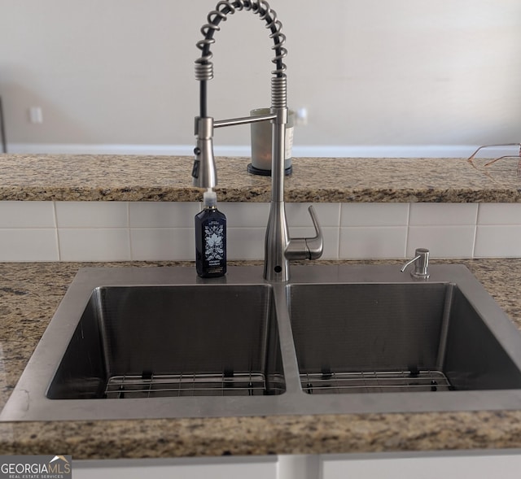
Q1. The dark glass soap bottle width, in centimetres?
A1. around 6 centimetres

Q2. What is the maximum extent of the dark glass soap bottle, in centimetres?
A2. around 18 centimetres

Q3. Estimate the true distance between the stainless steel sink grid near [374, 381] and the sink left basin near [173, 343]. (in centimetres)
A3. around 42 centimetres

Q4. From the image, estimate how long the pull-down sprayer head really is. (in centimetres)
A4. around 13 centimetres

